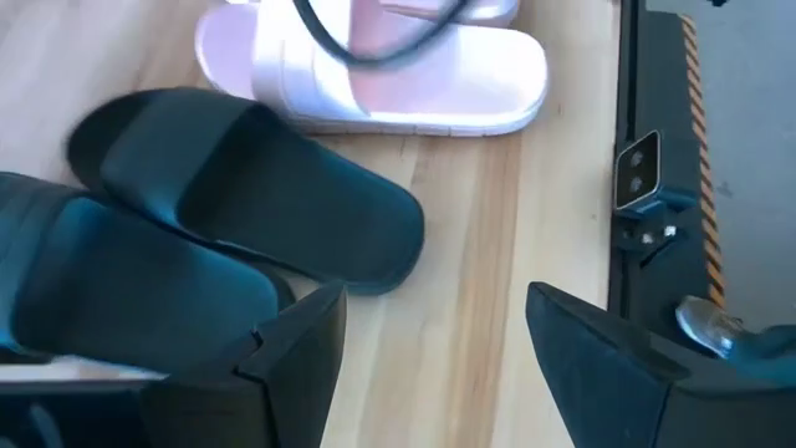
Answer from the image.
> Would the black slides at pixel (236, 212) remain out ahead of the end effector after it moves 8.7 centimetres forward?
Yes.
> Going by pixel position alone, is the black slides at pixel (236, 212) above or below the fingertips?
Above.
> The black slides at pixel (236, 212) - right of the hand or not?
No.
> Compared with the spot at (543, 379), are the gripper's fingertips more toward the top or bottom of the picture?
Top.
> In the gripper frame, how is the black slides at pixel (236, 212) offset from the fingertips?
Left 11.6 centimetres, then down 2.3 centimetres, then forward 14.8 centimetres.
